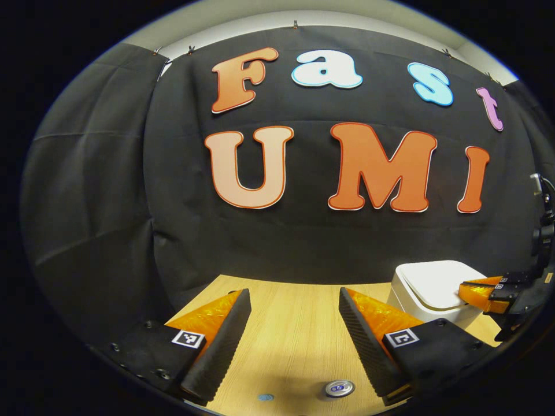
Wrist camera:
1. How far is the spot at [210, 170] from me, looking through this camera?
That's 57.3 centimetres.
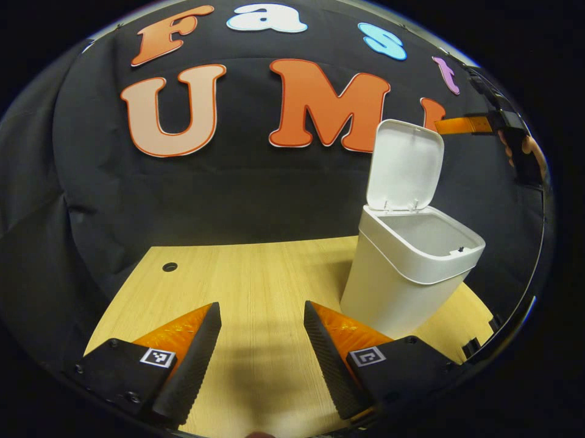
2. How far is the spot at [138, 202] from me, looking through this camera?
That's 46.2 centimetres.
